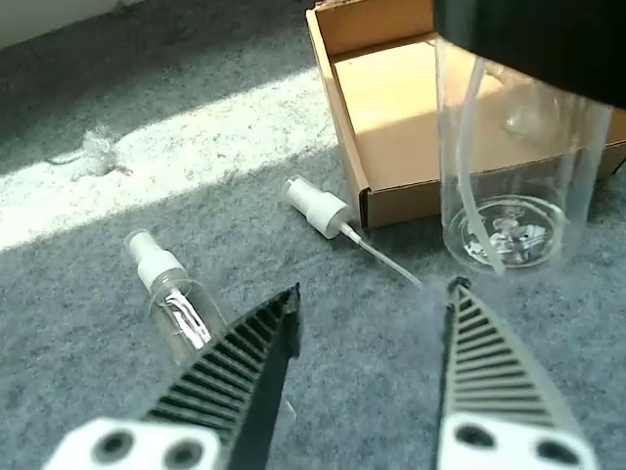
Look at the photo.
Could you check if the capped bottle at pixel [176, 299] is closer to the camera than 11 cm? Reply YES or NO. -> NO
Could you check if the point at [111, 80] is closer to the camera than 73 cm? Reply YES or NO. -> YES
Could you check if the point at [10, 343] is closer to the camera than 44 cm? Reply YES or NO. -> YES
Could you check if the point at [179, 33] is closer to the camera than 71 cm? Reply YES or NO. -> YES
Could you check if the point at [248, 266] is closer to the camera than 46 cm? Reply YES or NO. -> YES
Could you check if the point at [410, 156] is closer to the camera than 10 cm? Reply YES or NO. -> NO
